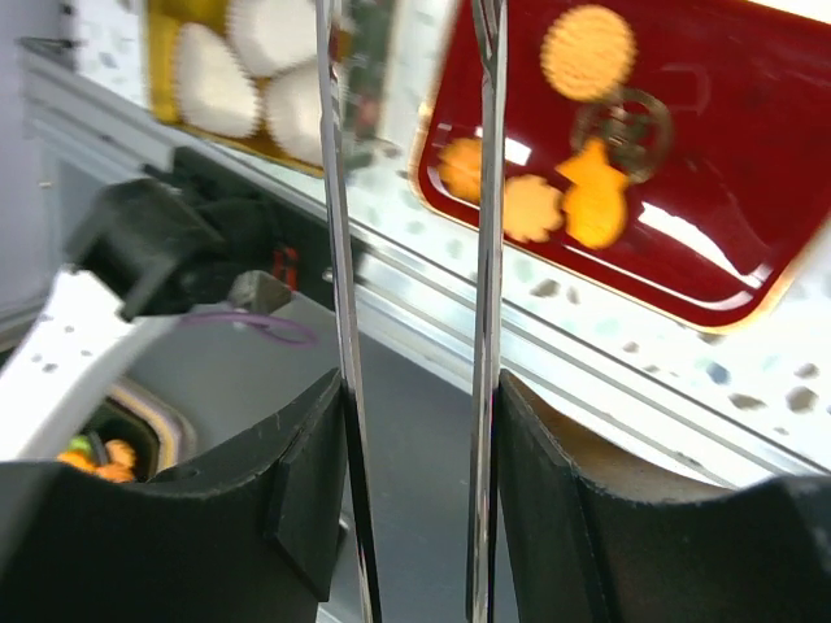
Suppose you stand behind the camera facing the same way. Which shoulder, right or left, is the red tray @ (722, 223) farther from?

left

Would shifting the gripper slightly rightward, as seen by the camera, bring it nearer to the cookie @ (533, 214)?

yes

